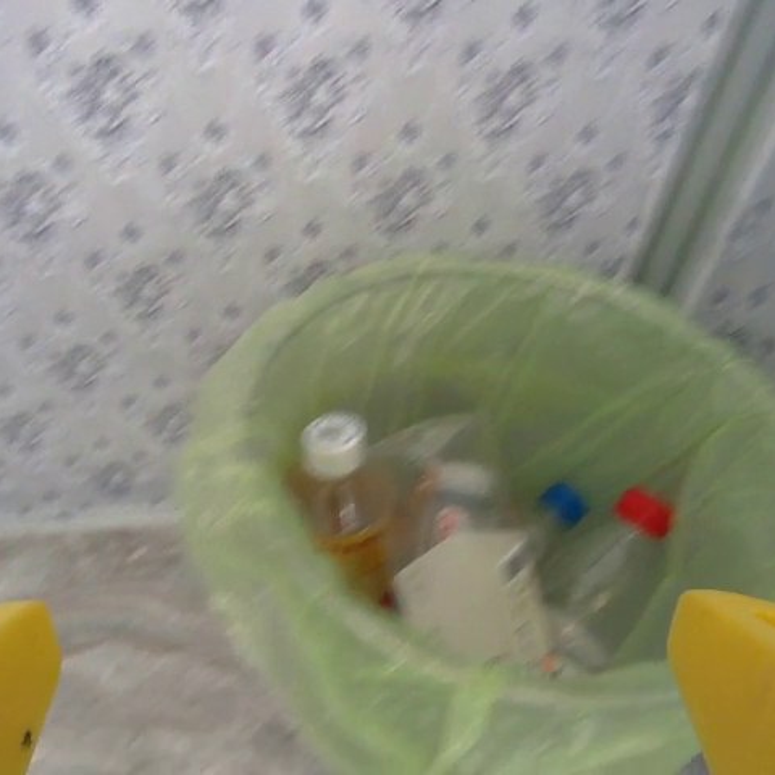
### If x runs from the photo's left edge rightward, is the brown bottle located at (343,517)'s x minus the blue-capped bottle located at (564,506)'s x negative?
yes

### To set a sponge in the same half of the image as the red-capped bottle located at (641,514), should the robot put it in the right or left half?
right

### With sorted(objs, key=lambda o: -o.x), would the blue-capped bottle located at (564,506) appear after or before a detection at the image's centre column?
before

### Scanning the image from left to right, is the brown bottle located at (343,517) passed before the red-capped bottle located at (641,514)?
yes

